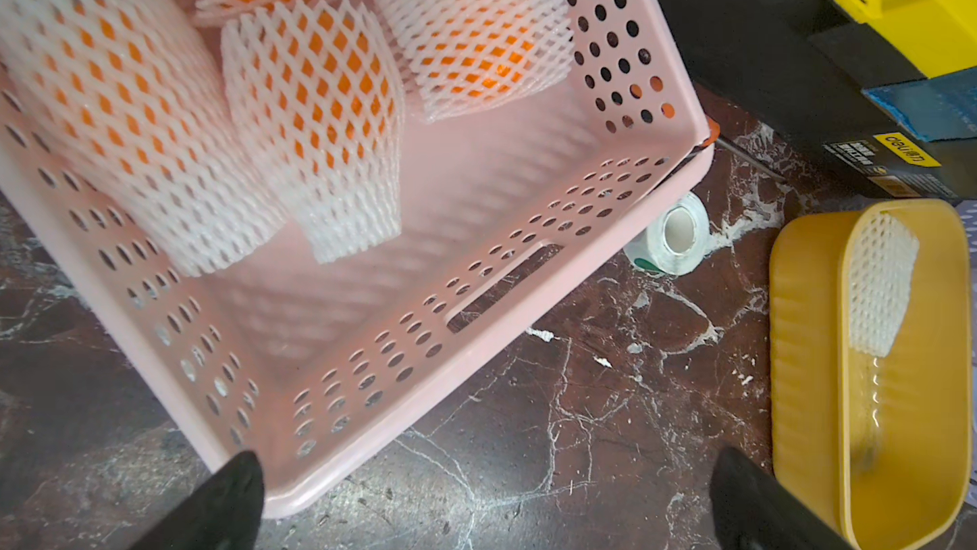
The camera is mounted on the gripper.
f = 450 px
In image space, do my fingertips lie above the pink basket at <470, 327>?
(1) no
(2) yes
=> (1)
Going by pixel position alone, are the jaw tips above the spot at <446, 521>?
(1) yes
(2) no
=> (1)
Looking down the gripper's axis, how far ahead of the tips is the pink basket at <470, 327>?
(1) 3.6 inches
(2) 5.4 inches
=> (1)
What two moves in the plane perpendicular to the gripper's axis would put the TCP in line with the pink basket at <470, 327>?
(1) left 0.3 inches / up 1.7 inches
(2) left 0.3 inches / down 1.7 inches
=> (2)
